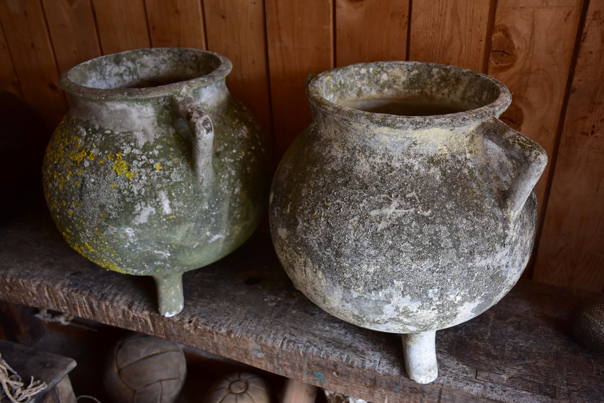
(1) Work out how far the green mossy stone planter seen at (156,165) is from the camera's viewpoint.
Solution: Approx. 0.933 m
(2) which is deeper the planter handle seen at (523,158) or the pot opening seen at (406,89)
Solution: The pot opening
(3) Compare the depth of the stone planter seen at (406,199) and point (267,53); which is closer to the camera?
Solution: The stone planter seen at (406,199)
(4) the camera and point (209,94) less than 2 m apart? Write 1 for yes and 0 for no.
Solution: 1
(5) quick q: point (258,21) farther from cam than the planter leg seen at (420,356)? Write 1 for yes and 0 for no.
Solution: 1
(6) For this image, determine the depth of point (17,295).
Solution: Approx. 1.177 m
